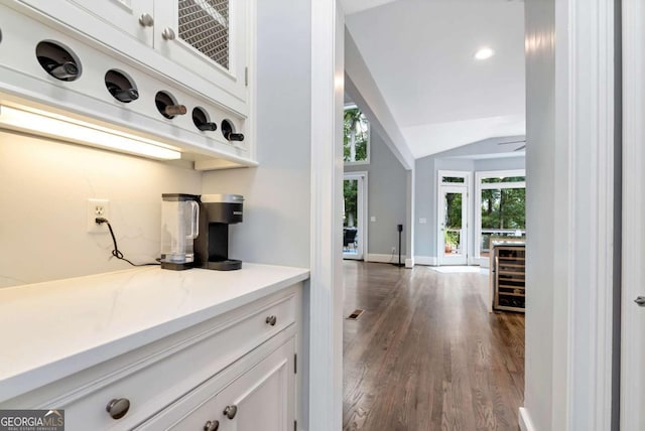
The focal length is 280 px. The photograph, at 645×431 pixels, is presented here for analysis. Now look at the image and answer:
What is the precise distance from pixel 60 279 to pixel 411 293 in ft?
13.8

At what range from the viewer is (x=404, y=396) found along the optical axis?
5.91ft

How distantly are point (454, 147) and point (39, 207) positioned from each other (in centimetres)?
725

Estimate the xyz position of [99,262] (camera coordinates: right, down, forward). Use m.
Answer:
(-0.86, 0.18, 1.09)

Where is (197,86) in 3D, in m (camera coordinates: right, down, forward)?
(-0.47, -0.49, 1.07)

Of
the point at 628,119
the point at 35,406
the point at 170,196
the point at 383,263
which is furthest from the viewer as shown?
the point at 383,263

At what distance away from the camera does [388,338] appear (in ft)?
8.76

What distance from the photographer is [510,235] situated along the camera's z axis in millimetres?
6676

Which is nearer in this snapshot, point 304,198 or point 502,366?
point 304,198

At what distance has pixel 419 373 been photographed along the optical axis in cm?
208

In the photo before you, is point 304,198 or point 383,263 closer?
point 304,198

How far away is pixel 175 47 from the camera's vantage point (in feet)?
3.24

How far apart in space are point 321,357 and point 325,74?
3.96 ft

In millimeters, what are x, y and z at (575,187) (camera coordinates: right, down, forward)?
(843, -92, 945)

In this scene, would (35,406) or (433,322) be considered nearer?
(35,406)

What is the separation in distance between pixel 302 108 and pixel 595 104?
1.04 meters

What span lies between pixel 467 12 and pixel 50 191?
2545 mm

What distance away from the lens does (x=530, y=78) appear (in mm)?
1483

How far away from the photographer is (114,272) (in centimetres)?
113

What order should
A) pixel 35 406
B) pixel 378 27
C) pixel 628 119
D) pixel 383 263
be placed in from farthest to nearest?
1. pixel 383 263
2. pixel 378 27
3. pixel 628 119
4. pixel 35 406

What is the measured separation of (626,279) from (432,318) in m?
2.58

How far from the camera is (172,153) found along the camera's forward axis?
48.5 inches

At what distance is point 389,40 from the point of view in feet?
7.39
